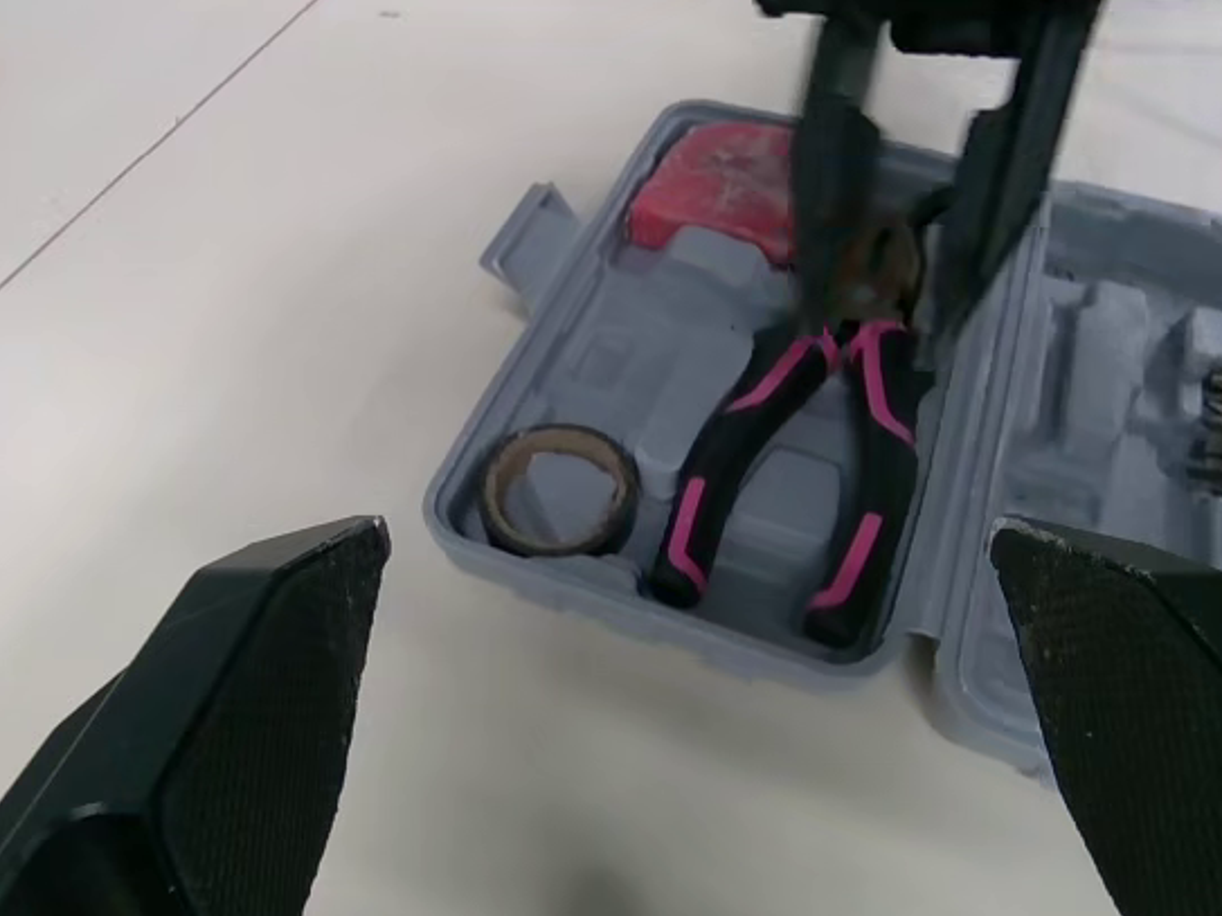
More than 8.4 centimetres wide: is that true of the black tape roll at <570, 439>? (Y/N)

N.

